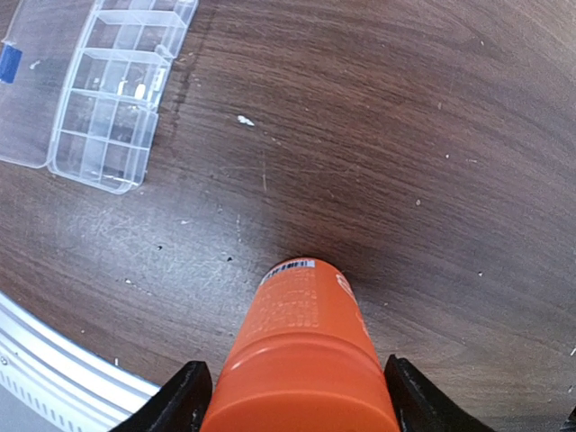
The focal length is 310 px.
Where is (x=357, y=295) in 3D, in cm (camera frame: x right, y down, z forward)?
(3.6, 4.5, 16.2)

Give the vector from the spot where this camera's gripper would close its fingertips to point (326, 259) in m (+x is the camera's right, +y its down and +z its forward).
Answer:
(0.016, -0.030, 0.068)

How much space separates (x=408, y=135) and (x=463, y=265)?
8.2cm

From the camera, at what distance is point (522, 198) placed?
0.498 ft

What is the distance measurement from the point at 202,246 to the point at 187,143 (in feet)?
0.185

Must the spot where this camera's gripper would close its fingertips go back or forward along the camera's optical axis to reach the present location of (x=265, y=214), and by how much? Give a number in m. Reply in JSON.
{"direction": "forward", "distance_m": 0.066}

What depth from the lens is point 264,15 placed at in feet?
0.477

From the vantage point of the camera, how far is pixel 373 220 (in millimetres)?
157

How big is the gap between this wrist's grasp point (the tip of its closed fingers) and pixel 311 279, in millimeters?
43

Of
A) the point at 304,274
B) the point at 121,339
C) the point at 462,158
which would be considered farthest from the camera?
the point at 121,339

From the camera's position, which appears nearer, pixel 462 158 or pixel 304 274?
pixel 304 274

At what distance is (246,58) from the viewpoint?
0.149 meters

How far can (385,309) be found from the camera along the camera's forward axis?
0.162 metres

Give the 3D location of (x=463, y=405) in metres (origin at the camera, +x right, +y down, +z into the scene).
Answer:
(0.127, 0.142, 0.170)

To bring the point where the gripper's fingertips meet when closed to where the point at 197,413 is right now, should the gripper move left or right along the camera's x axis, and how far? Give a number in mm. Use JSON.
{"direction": "left", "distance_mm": 28}

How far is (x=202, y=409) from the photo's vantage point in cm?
7.2

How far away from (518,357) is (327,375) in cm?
20.1

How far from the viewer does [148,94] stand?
0.499 ft

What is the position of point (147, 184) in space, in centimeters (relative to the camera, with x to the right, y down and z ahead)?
(-8.2, -1.6, 15.9)

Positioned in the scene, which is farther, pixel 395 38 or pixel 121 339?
pixel 121 339

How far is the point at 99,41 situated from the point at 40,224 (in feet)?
0.430

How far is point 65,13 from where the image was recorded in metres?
0.146

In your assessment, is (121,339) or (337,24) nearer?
(337,24)

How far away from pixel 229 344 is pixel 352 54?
7.04 inches

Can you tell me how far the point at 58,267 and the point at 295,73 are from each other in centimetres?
20.0

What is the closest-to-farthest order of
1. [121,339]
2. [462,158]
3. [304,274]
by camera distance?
[304,274]
[462,158]
[121,339]

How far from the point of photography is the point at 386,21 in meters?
0.143
